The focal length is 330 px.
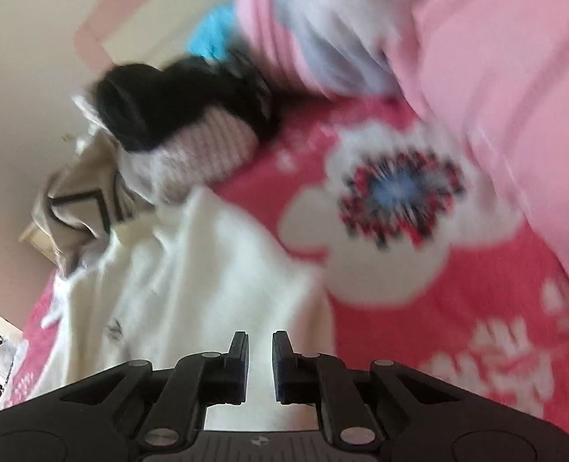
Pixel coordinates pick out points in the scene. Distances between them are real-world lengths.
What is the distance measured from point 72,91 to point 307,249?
4.825 feet

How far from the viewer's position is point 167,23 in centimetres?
98.1

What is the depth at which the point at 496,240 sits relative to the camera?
0.19 metres

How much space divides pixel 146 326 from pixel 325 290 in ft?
0.65

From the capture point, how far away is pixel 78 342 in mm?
365

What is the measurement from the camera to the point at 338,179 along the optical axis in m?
0.34

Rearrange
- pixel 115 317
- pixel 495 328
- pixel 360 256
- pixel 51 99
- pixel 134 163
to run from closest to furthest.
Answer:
1. pixel 495 328
2. pixel 360 256
3. pixel 115 317
4. pixel 134 163
5. pixel 51 99

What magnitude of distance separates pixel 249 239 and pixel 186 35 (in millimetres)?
1054

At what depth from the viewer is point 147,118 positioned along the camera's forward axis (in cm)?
41.8

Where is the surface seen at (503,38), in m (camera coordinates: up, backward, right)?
(0.093, -0.114, 0.104)

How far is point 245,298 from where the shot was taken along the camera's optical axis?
25.3cm

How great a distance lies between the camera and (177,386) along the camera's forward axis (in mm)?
71

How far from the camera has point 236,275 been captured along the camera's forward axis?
0.28 m

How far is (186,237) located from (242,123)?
185 mm

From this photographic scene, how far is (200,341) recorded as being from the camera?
0.25 m

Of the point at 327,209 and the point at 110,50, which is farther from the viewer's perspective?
the point at 110,50

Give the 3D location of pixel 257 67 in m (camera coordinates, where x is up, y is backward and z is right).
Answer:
(0.249, -0.469, -0.037)

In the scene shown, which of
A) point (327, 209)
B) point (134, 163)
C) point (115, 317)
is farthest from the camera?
point (134, 163)

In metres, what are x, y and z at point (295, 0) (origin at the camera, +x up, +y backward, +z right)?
(0.216, -0.261, 0.015)

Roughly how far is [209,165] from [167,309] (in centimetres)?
20.6

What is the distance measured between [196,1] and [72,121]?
836 mm

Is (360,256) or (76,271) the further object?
(76,271)

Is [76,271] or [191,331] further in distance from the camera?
[76,271]
